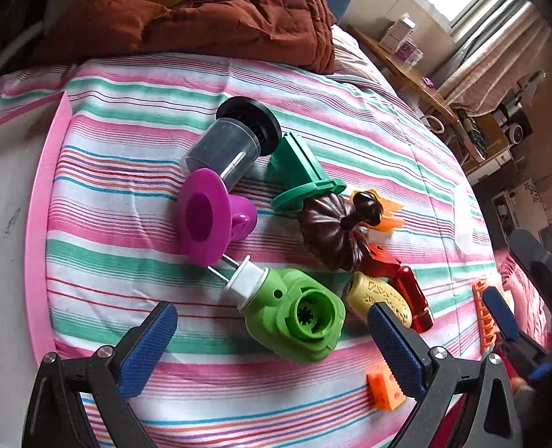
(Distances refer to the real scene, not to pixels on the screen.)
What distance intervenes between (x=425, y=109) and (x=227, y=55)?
0.99 meters

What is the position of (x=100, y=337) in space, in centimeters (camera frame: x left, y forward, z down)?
(10.1, 9.1, 6.3)

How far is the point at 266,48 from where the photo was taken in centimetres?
25.2

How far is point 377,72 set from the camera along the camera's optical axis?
51.3cm

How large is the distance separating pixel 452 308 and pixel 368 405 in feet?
0.63

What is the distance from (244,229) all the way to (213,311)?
5.5 centimetres

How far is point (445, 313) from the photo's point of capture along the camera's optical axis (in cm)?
21.6

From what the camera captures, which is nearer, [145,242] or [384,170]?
[145,242]

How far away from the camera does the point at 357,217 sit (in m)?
0.14

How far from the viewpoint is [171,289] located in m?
0.12

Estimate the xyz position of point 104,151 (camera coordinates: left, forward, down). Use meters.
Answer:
(0.136, 0.138, -0.060)

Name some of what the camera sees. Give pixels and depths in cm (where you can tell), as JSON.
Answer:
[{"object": "dark capped cylinder", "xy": [229, 146], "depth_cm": 13.8}, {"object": "pink-rimmed white tray", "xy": [37, 236]}, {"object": "red cylinder", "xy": [412, 299], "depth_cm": 17.7}, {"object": "magenta disc", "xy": [203, 217], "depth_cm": 12.6}]

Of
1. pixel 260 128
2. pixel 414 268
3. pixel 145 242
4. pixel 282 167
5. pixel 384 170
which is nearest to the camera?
pixel 145 242

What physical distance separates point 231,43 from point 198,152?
0.22m

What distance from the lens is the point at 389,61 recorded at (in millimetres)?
602

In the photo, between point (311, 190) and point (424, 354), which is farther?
point (311, 190)

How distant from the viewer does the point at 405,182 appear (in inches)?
11.20

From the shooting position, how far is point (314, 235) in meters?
0.15
